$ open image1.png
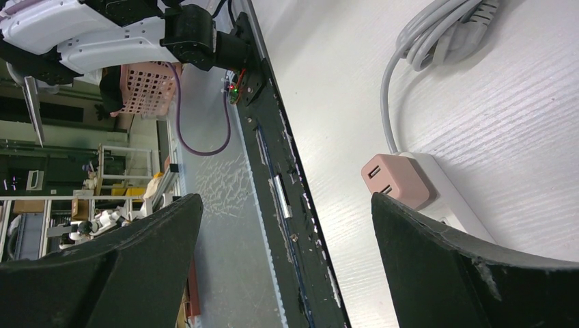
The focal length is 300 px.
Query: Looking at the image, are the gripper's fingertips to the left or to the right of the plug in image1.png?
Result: left
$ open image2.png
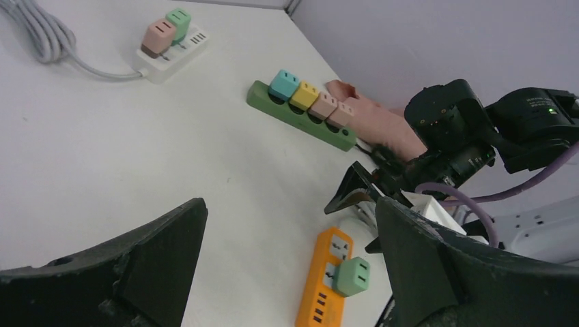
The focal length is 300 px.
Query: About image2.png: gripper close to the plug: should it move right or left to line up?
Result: left
